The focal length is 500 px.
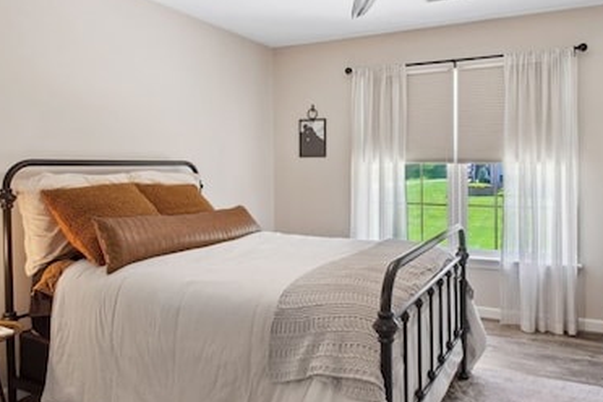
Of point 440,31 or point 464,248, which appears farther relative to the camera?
point 440,31

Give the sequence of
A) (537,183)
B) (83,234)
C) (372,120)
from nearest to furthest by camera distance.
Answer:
(83,234)
(537,183)
(372,120)

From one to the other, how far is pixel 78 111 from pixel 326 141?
233 centimetres

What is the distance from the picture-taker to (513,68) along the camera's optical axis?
12.9ft

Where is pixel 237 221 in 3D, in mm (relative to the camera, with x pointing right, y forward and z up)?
(-403, 3306, -124)

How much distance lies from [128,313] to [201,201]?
1220 mm

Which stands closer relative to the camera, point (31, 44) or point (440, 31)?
point (31, 44)

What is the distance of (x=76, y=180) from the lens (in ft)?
9.88

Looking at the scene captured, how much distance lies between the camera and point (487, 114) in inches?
161

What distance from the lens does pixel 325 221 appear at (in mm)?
4999

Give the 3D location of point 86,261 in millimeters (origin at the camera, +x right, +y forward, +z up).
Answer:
(-1082, 2677, -302)

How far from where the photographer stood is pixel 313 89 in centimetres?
496

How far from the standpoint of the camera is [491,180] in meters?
4.16

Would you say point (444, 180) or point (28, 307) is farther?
point (444, 180)

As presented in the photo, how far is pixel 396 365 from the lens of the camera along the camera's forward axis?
193 centimetres

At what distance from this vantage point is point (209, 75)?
14.3 ft

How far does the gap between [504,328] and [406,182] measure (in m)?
1.48

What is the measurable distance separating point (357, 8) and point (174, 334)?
1971 millimetres

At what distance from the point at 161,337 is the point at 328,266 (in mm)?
778

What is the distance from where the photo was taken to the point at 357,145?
4.64 metres

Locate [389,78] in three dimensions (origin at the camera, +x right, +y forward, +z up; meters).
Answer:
(0.82, 4.49, 1.13)

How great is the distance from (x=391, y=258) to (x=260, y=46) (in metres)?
3.24

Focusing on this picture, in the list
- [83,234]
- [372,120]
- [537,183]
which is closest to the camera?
[83,234]
